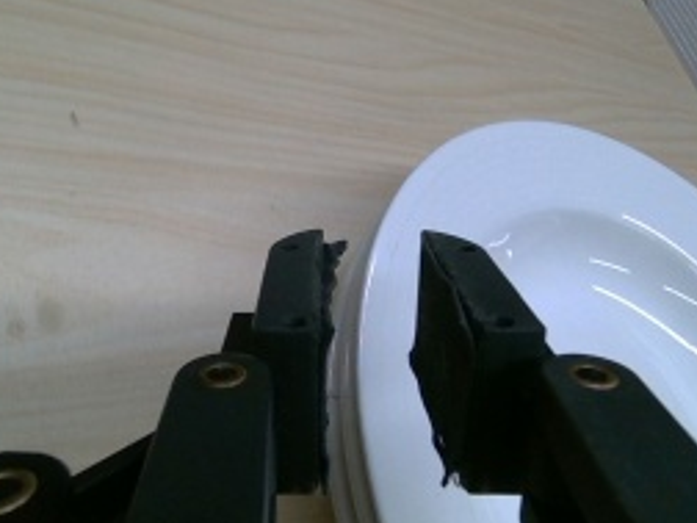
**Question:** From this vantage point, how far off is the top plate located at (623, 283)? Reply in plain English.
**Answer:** The range from the camera to the top plate located at (623, 283) is 230 mm.

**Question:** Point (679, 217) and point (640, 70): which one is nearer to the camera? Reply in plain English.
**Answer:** Of point (679, 217) and point (640, 70), the lower depth value goes to point (679, 217).

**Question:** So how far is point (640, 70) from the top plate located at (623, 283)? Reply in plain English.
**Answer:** Between point (640, 70) and the top plate located at (623, 283), the distance is 244 mm.

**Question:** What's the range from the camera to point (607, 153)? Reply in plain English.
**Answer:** Point (607, 153) sits 227 mm from the camera.

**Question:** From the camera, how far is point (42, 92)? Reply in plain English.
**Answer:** From the viewpoint of this photo, point (42, 92) is 188 mm away.

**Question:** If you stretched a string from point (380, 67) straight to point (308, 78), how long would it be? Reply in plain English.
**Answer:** The distance of point (380, 67) from point (308, 78) is about 43 mm.

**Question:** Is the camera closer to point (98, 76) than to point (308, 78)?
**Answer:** yes

